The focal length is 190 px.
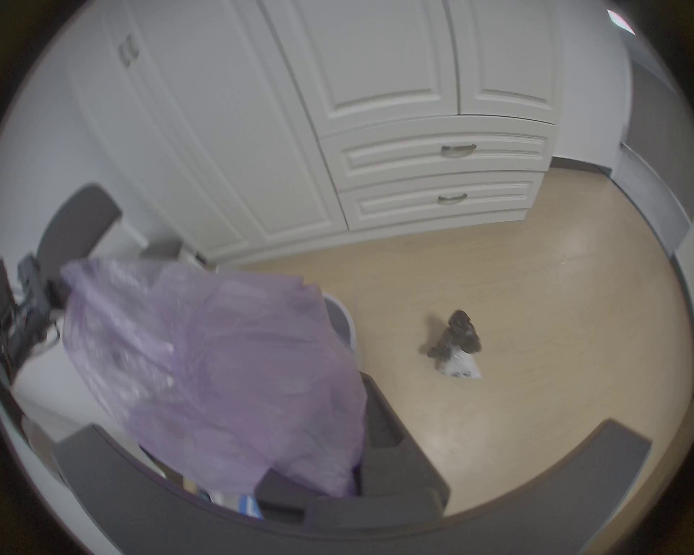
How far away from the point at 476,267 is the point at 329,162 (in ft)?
1.987

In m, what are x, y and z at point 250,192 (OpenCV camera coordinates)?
(-0.335, -0.301, 0.571)

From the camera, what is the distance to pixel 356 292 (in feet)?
2.187

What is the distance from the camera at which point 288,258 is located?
86.0 centimetres

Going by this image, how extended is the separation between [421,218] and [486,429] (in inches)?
28.18

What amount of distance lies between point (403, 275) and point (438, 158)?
401mm

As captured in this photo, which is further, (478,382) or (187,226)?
(187,226)

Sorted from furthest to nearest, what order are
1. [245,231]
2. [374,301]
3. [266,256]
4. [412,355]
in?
[266,256], [245,231], [374,301], [412,355]

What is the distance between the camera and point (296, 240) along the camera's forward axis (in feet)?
2.569

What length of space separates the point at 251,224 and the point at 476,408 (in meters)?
0.978

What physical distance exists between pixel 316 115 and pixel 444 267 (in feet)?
2.046

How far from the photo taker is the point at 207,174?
491 mm

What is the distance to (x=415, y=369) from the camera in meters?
0.473

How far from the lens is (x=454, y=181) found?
528mm

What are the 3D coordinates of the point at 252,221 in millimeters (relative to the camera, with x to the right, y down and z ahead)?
(-375, -227, 681)

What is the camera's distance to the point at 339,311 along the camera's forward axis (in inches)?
14.57

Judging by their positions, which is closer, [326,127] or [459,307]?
[326,127]

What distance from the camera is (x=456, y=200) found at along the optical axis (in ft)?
1.927

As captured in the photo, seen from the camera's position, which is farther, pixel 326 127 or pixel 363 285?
pixel 363 285

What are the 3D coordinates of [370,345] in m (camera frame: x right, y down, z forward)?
(0.071, 0.202, 0.548)

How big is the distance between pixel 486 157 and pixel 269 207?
0.758 meters

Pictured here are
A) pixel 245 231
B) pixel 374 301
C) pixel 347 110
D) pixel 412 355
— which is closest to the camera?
pixel 347 110

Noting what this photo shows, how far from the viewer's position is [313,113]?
0.382 meters
